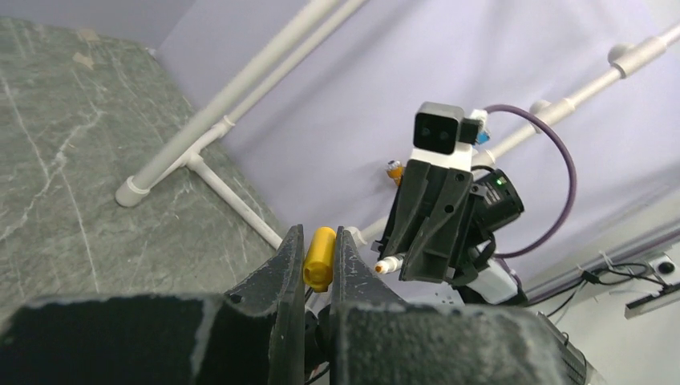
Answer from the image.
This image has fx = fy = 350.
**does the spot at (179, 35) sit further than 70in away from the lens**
No

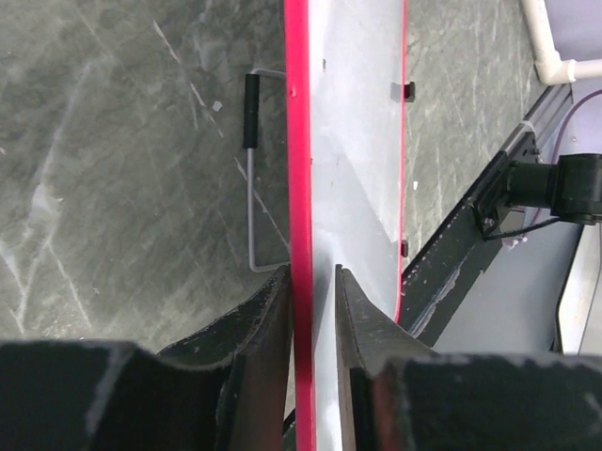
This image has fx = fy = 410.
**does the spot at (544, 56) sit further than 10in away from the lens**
Yes

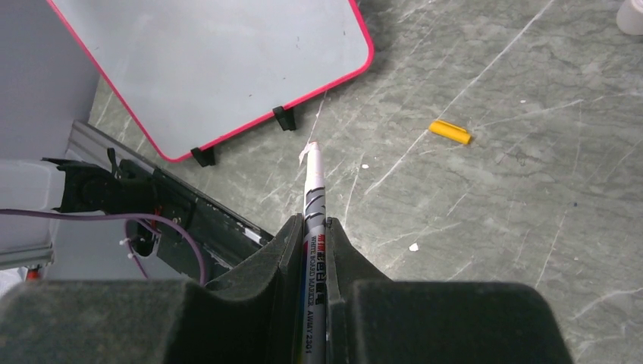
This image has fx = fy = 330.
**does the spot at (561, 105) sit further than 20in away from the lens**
No

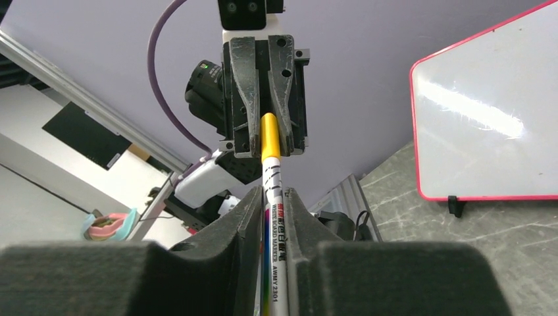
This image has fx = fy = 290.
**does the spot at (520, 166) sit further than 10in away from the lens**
Yes

